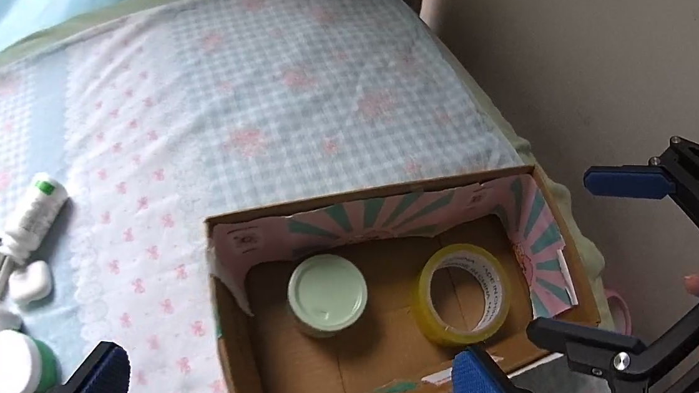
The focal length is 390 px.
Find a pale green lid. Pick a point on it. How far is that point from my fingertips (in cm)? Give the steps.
Where the fingertips would meet: pixel (291, 338), depth ≈ 13.1 cm
Pale green lid: pixel (326, 293), depth ≈ 33.4 cm
Forward = object depth - fingertip depth = 33.4 - 13.1 = 20.3 cm
Right of the fingertips ≈ 3.0 cm
Down from the fingertips ≈ 1.3 cm
Straight-line distance = sqrt(forward^2 + right^2 + down^2) = sqrt(20.3^2 + 3.0^2 + 1.3^2) = 20.6 cm
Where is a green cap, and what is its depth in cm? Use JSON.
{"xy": [47, 368], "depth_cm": 31.7}
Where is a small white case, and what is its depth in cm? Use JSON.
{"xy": [29, 281], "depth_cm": 36.1}
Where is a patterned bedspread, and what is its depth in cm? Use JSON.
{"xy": [230, 105], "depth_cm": 46.6}
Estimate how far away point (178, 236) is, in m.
0.399
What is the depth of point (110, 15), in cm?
54.7
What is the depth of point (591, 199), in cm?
51.4
